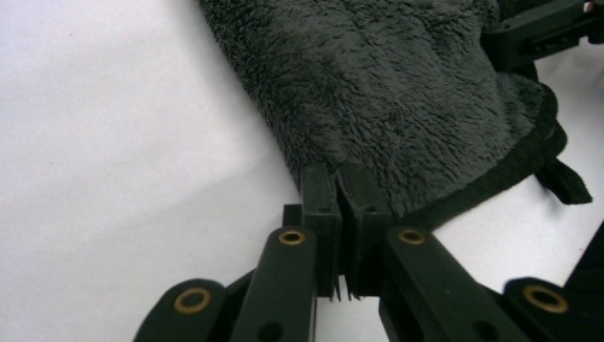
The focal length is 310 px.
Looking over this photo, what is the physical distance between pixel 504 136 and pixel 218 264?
13.3 cm

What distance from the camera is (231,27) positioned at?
11.6 cm

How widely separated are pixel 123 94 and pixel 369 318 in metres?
0.126

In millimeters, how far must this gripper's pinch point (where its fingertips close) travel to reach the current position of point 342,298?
40

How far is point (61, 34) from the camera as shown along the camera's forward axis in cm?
12.0

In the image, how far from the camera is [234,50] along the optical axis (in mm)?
113

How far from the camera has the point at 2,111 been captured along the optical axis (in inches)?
4.13

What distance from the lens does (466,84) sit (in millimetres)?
141

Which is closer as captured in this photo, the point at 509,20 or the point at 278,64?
the point at 278,64

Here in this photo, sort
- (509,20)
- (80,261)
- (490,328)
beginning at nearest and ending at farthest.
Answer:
(490,328) < (80,261) < (509,20)

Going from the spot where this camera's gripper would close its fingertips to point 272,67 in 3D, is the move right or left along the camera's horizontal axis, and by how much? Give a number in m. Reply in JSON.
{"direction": "left", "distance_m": 0.020}

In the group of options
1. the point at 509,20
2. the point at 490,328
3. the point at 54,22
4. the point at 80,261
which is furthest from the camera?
the point at 509,20

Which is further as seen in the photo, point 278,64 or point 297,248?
point 278,64

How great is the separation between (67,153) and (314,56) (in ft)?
0.305

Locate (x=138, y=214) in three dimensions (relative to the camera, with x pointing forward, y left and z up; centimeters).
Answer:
(10.5, 5.6, -1.5)

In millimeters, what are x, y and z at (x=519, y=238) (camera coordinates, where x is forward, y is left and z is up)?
(143, -101, -31)

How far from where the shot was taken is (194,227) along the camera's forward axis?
0.108 m

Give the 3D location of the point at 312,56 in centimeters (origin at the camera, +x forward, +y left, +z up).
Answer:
(11.3, -0.4, 4.2)

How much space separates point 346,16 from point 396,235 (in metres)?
0.107

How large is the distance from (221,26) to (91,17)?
56 millimetres

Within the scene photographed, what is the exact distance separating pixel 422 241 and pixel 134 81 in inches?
4.64

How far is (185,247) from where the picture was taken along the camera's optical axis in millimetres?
105

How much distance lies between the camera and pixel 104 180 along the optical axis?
4.17 inches

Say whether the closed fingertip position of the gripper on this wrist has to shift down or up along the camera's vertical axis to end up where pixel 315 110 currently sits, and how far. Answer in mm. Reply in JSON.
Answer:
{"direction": "up", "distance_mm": 29}

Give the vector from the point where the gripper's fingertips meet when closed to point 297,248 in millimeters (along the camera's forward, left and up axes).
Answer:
(-49, 11, -9)

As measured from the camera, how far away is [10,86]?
0.109 meters

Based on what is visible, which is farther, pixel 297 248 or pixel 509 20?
pixel 509 20
